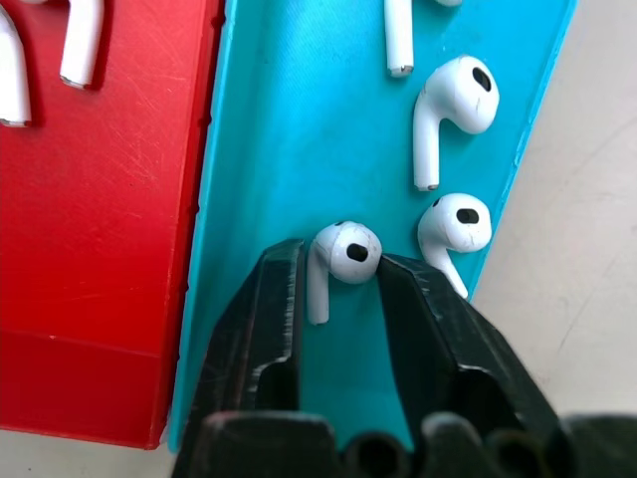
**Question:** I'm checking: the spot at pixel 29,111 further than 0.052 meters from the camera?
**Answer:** Yep

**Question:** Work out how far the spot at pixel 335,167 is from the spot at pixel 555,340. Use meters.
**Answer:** 0.082 meters

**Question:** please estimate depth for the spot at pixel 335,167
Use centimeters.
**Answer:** I'd estimate 9.7 centimeters.

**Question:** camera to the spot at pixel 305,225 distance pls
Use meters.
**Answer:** Somewhere near 0.101 meters.

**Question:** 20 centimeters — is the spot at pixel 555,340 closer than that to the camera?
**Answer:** Yep

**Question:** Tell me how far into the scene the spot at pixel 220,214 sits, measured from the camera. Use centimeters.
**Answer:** Roughly 8.5 centimeters from the viewpoint.

